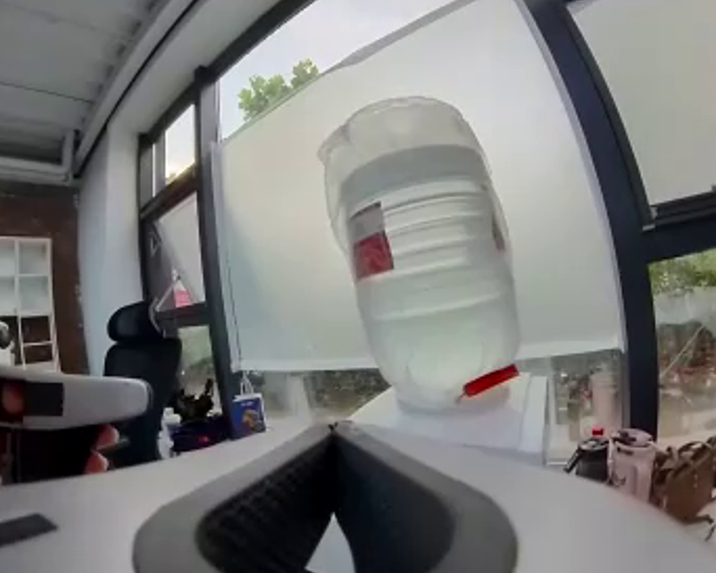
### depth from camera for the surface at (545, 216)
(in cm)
I'd estimate 81.9 cm.

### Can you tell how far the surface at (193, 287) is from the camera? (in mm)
Approximately 1843 mm.

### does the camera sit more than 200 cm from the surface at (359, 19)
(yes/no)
No.

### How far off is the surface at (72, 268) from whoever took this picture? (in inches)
Its depth is about 90.5 in.

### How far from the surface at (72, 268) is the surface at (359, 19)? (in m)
Roughly 3.119 m.

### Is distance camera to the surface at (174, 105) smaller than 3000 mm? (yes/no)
Yes.

